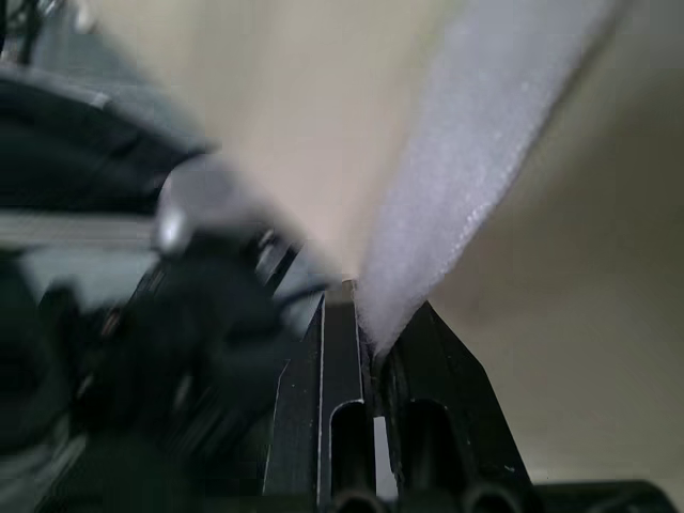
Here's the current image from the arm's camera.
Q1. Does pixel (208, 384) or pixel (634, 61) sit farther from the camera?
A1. Pixel (208, 384).

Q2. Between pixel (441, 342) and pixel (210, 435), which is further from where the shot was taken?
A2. Pixel (210, 435).

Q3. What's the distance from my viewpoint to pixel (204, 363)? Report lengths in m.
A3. 0.248 m.

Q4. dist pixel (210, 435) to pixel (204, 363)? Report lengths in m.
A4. 0.041 m.

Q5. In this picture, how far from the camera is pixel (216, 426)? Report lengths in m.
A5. 0.244 m.

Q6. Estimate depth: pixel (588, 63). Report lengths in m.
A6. 0.078 m.

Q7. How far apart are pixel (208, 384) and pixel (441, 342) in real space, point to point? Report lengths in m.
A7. 0.207 m.

